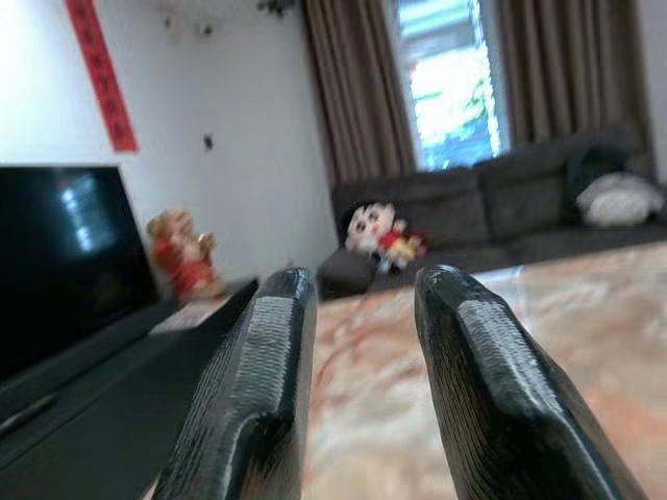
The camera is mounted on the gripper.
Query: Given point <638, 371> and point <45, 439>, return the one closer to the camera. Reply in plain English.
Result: Between point <638, 371> and point <45, 439>, the one closer to the camera is point <638, 371>.
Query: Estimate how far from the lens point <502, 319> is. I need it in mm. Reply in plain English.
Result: From the lens, point <502, 319> is about 69mm away.
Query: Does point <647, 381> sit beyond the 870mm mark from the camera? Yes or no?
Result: No.
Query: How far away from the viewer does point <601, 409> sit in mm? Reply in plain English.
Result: Point <601, 409> lies at roughly 367mm from the camera.
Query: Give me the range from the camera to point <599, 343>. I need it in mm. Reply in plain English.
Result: Point <599, 343> has a depth from the camera of 476mm.
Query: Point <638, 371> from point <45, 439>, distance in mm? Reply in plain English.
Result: The actual distance between point <638, 371> and point <45, 439> is close to 1076mm.
